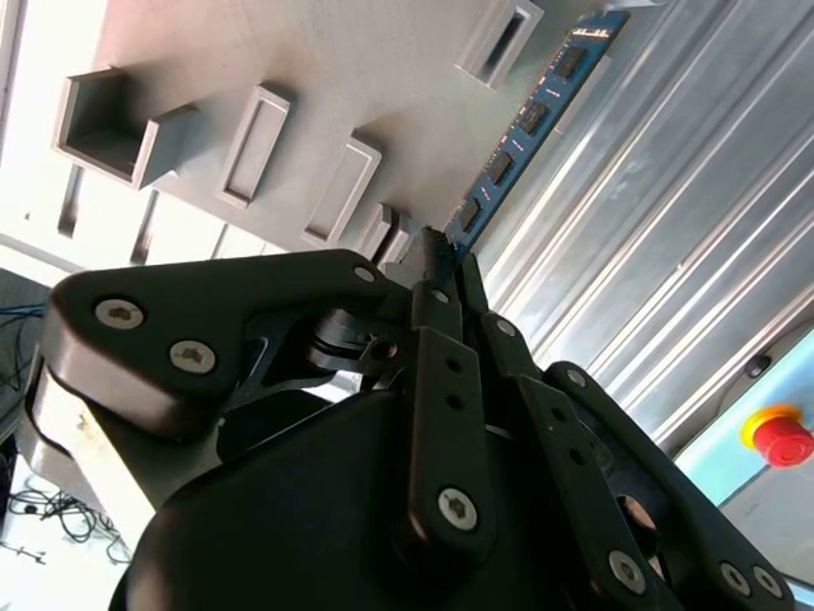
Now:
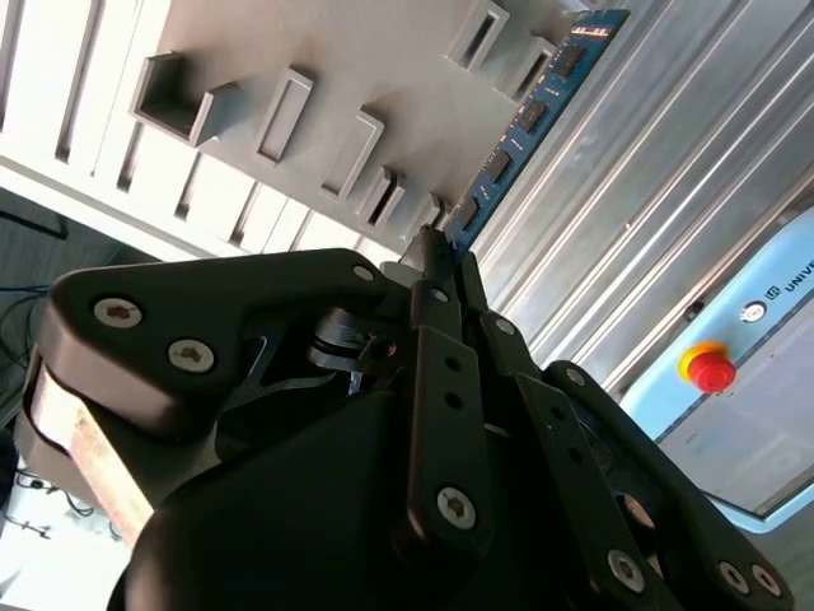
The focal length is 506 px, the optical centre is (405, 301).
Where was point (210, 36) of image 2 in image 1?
[159, 47]
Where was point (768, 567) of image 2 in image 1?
on the gripper
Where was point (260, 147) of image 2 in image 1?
[227, 183]
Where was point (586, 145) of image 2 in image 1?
[633, 173]
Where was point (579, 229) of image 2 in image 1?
[621, 272]
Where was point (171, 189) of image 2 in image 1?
[124, 233]
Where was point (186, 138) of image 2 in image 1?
[127, 178]
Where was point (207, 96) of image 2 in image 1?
[151, 124]
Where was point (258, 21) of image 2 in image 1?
[219, 26]
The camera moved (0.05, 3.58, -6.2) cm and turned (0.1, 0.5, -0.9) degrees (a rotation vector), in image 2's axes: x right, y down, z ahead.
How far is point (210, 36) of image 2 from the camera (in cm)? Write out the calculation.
Match in image 1: (159, 47)
Lens distortion: small
Without the rotation = (159, 47) rotated by (-0.1, -0.5, 0.9) degrees = (158, 43)
Disparity in x = 158 - 210 = -52 px
Pixels from centre = 158 - 405 = -247 px
Depth = (focal length * move right - pixels from centre * move ahead) / disparity = (506 * 0.05 - (-247) * (-6.2)) / (-52) = (25.3 - 1531.4) / (-52) = -1506.1 / (-52) = 29.0 cm
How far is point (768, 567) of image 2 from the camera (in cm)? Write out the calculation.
Match in image 1: it moves with the camera, so can't triangulate
Depth by eye ≈ 9.0 cm
